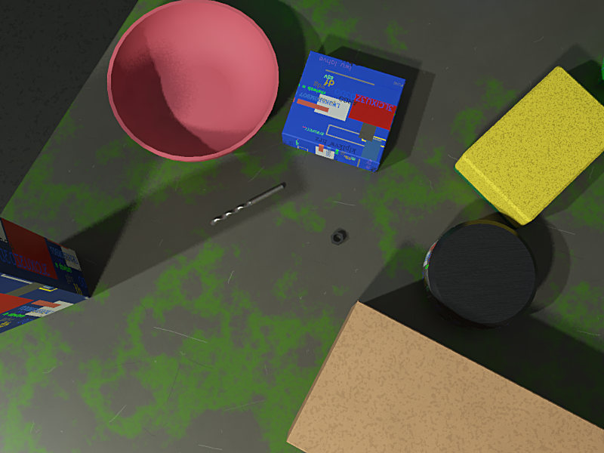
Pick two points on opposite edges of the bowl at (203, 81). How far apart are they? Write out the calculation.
Real size ~ 13.7 cm
Edges: (107, 81), (278, 81)
Size in the image = 278 - 107 = 171 px
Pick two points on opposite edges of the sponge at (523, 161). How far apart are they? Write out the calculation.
Real size ~ 11.8 cm
Edges: (484, 200), (592, 95)
Size in the image = sqrt((592 - 484)**2 + (200 - 95)**2) = 151 px
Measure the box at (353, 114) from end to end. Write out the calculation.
Real size ~ 8.2 cm
Edges: (295, 96), (391, 126)
Size in the image = sqrt((391 - 295)**2 + (126 - 96)**2) = 101 px
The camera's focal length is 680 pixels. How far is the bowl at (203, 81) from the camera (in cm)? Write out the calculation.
Depth = focal length * real size / size in the image = 680 * 13.7 / 171 = 54.5 cm
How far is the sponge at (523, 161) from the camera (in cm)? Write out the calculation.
Depth = focal length * real size / size in the image = 680 * 11.8 / 151 = 53.1 cm
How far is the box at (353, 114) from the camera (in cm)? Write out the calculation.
Depth = focal length * real size / size in the image = 680 * 8.2 / 101 = 55.2 cm
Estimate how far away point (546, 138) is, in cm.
53.8
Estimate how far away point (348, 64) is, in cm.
56.0
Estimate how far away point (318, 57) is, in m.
0.561
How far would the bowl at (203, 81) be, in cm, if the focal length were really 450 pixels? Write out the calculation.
Depth = focal length * real size / size in the image = 450 * 13.7 / 171 = 36.1 cm
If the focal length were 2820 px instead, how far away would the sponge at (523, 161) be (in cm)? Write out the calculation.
Depth = focal length * real size / size in the image = 2820 * 11.8 / 151 = 220.4 cm
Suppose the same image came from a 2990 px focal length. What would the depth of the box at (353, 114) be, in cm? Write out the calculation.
Depth = focal length * real size / size in the image = 2990 * 8.2 / 101 = 242.8 cm
